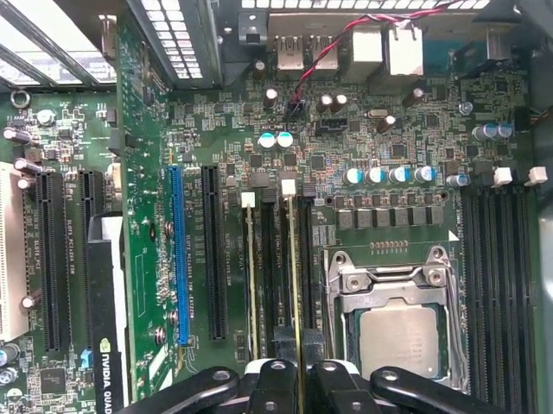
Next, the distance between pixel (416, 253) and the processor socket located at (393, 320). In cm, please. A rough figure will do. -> 4
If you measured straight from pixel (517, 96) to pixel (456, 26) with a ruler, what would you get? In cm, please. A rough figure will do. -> 7
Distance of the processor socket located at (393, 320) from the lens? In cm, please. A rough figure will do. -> 18
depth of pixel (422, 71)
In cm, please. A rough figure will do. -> 16
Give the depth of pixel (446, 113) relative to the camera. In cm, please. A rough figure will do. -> 19
